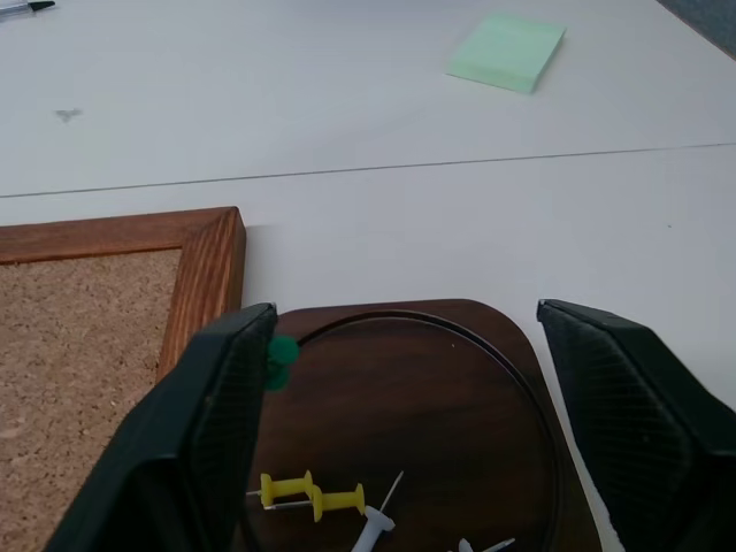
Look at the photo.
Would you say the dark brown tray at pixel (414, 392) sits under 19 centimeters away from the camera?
Yes.
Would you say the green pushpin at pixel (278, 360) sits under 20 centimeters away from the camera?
Yes.
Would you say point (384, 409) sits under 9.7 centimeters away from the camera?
No.
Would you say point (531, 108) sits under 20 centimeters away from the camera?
No.
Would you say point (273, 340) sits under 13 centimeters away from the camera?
Yes.
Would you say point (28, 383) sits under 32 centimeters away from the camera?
Yes.
